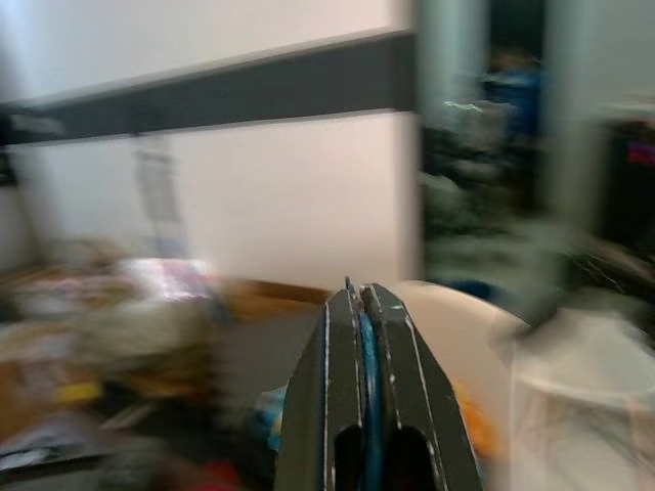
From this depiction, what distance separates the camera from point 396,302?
98mm

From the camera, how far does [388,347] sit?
3.09 inches

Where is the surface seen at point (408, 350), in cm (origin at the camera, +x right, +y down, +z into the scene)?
(1.5, 2.1, 7.9)

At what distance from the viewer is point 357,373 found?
76mm

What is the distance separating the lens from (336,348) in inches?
3.19

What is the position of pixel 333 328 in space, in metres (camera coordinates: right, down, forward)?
(0.000, 0.018, 0.086)

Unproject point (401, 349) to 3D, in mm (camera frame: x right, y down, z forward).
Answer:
(13, 20, 79)

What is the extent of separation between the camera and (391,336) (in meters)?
0.082

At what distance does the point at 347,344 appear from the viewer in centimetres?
8.1

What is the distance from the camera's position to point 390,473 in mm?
69

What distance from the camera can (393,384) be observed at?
7.2 cm

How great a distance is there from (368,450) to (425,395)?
13mm

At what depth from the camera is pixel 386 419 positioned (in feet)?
0.228
